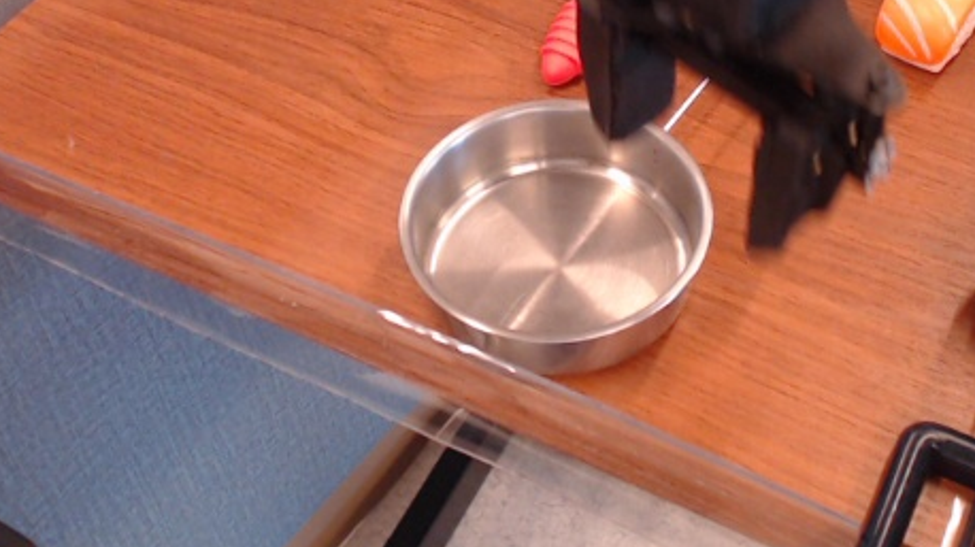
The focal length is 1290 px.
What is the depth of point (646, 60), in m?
0.357
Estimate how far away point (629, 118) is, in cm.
36.6
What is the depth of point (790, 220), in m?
0.325
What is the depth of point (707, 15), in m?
0.309
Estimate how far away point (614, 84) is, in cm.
35.0
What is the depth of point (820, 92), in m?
0.308
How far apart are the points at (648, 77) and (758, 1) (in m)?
0.070
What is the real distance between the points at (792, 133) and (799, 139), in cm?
0.2
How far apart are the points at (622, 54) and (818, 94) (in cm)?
6.1
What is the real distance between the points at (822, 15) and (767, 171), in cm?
4.1
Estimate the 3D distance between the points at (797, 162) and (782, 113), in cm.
1.3
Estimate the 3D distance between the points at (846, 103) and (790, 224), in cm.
3.9
